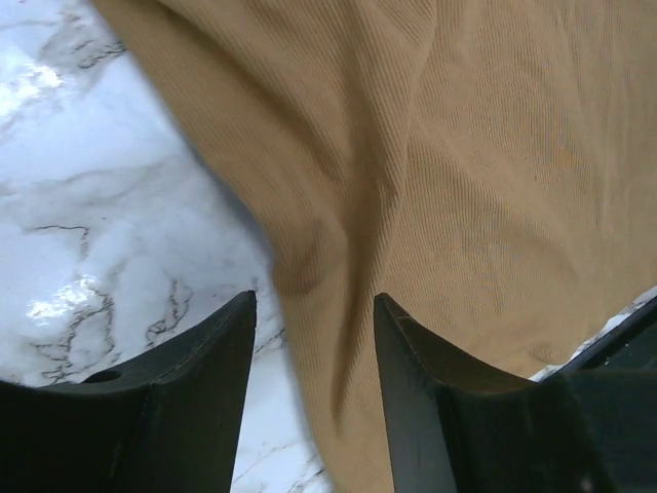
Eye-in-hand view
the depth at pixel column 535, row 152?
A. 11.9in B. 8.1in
B
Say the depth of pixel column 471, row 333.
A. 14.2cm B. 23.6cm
B
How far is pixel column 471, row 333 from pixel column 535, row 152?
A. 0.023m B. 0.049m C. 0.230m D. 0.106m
D
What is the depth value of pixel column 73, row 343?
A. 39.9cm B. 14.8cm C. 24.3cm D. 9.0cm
B
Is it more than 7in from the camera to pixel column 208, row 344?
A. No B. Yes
A
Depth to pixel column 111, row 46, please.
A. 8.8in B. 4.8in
B
